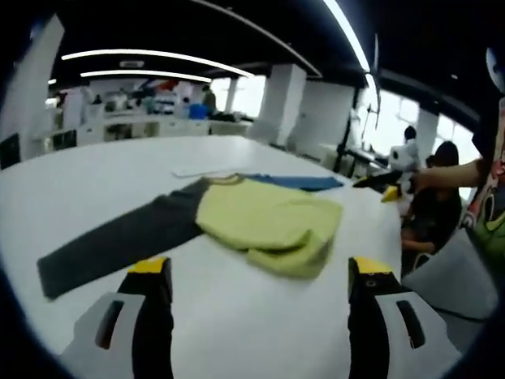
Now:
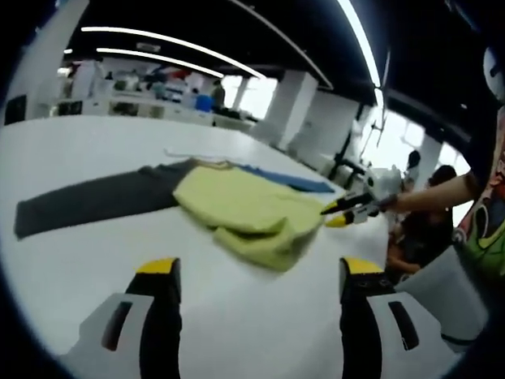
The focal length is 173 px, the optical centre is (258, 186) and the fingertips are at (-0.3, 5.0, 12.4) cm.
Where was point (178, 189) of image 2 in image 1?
[198, 216]
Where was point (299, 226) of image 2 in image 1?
[323, 234]
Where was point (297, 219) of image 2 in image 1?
[319, 227]
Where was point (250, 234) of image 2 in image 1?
[279, 250]
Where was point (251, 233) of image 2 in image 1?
[280, 249]
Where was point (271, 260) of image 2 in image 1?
[304, 271]
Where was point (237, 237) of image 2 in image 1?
[268, 255]
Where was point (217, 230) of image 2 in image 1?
[248, 252]
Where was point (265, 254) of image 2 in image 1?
[298, 267]
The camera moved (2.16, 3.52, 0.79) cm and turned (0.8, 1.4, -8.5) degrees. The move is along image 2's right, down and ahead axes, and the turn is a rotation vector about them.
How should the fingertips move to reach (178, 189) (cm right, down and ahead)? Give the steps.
In image 1: (198, 216)
Lens distortion: small
Corrected for the turn = (198, 216) rotated by (-0.8, -1.4, 8.5) degrees = (189, 209)
Disparity in y = 209 - 189 = 20 px
Pixels from centre = 209 - 186 = 23 px
Depth = (focal length · move down - pixels from centre · move ahead) / disparity = (173 · 3.52 - 23 · 0.79) / 20 = (608.96 - 18.17) / 20 = 590.79 / 20 = 29.5 cm
Right of the camera ≈ -14.8 cm
Down from the camera ≈ 0.5 cm
From the fingertips = (right, down, depth) - fingertips = (-14.8, 0.5, 29.5) - (-0.3, 5.0, 12.4) = (-14.5, -4.5, 17.1) cm
Would the fingertips close on that exact spot? no
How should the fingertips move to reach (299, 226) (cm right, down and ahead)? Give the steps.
In image 1: (323, 234)
Lens distortion: too large to triangulate
Depth ≈ 31.9 cm
Right of the camera ≈ 7.8 cm
Down from the camera ≈ 7.5 cm
From the fingertips = (right, down, depth) - fingertips = (7.8, 7.5, 31.9) - (-0.3, 5.0, 12.4) = (8.1, 2.5, 19.5) cm
Would the fingertips close on that exact spot? no
